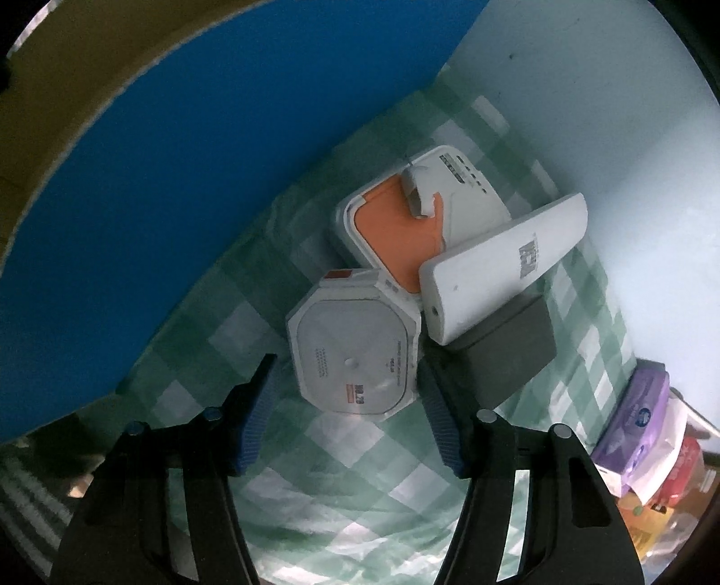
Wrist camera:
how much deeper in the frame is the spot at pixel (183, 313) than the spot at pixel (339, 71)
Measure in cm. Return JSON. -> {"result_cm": 5.4}
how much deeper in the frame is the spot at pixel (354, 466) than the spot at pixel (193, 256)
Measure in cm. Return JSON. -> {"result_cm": 3.4}
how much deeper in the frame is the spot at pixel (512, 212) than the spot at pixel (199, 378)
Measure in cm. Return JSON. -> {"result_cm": 3.8}
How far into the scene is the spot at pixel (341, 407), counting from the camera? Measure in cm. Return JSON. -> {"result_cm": 11.6}
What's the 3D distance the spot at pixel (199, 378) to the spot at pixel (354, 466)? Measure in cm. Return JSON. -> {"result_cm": 9.9}
